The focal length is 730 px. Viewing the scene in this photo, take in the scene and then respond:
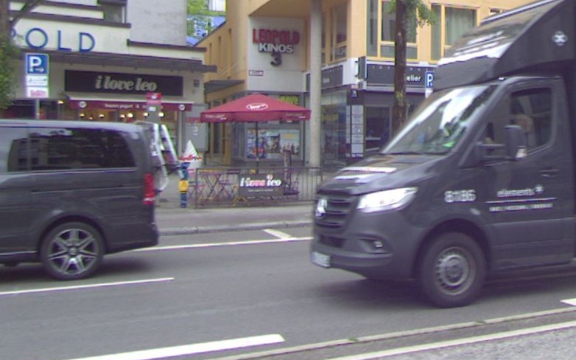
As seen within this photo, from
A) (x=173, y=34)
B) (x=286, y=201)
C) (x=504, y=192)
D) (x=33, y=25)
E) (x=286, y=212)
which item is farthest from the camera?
(x=173, y=34)

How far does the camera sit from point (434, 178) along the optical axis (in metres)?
6.84

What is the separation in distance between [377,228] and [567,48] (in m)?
2.72

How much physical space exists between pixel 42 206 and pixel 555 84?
6.08 metres

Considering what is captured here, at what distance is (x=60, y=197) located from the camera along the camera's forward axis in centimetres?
927

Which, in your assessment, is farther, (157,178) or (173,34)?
(173,34)

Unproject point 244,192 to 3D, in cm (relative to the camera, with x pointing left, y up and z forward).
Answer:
(100, -29, 1858)

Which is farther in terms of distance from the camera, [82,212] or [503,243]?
[82,212]

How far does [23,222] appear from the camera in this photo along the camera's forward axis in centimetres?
921

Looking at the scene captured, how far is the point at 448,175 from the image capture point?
6828mm

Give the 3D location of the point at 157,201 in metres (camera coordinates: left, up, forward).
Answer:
(1.59, -0.24, 9.63)

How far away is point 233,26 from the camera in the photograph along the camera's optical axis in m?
32.3

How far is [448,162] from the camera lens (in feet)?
22.7

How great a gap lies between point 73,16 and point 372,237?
20742 millimetres

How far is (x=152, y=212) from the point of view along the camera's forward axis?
9.61 meters

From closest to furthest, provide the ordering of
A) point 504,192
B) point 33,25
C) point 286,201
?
point 504,192, point 286,201, point 33,25

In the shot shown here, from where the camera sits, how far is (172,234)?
971 centimetres

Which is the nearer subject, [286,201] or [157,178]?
[157,178]

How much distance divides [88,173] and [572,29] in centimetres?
591

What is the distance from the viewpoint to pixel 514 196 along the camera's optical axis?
22.9ft

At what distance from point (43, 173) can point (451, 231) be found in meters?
4.99

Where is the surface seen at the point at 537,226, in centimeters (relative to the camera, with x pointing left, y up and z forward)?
(-250, -47, 703)

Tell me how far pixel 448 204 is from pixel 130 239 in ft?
14.7
